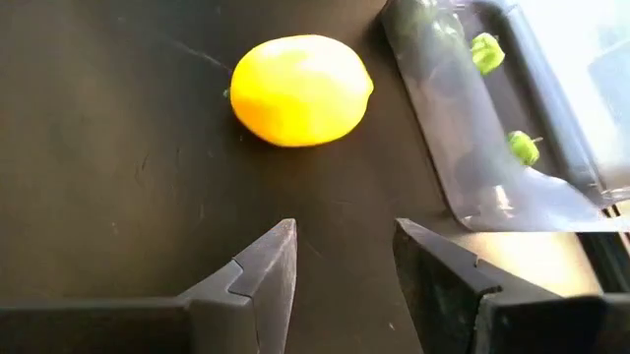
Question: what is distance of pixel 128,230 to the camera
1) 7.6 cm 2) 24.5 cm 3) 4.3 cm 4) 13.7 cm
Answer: 4) 13.7 cm

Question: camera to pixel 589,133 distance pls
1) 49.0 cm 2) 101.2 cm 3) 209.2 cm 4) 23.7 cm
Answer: 4) 23.7 cm

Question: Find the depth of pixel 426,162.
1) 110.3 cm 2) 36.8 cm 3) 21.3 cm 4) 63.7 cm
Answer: 3) 21.3 cm

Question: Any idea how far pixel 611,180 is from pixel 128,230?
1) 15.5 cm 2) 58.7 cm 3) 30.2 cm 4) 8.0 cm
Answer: 3) 30.2 cm

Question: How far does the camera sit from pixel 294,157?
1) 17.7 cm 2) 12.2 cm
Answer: 1) 17.7 cm

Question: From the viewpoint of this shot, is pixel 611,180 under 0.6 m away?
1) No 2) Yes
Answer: 2) Yes

